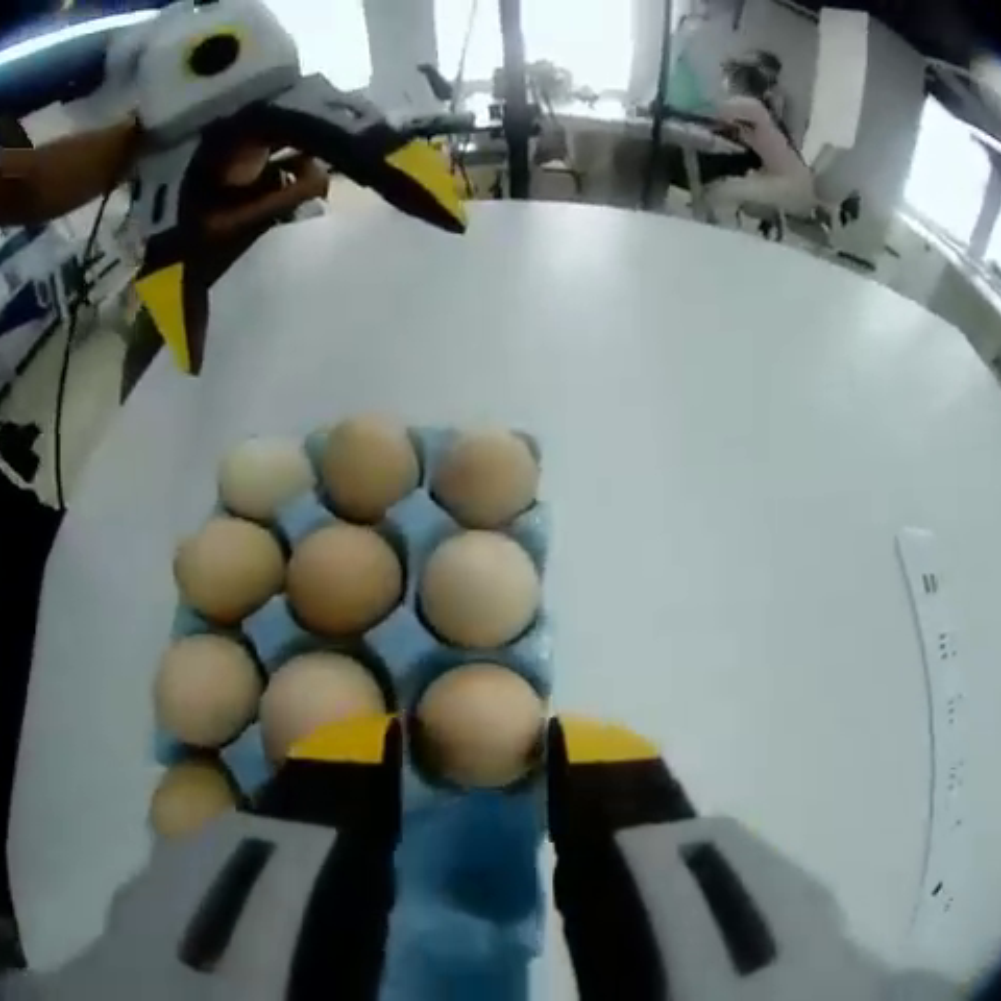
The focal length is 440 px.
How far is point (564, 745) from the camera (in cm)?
9.2
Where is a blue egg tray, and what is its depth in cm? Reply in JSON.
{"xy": [457, 885], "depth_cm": 9.9}
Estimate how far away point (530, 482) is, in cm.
15.6
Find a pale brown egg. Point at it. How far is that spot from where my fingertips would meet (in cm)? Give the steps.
Where the fingertips would meet: at (510, 691), depth ≈ 12.8 cm
Pale brown egg: at (347, 578), depth ≈ 13.4 cm
Forward = object depth - fingertip depth = 13.4 - 12.8 = 0.6 cm
Right of the fingertips ≈ -5.1 cm
Down from the fingertips ≈ -3.5 cm
Distance = √(forward² + right² + down²) = √(0.6² + (-5.1)² + (-3.5)²) = 6.2 cm
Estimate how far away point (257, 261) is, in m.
0.398
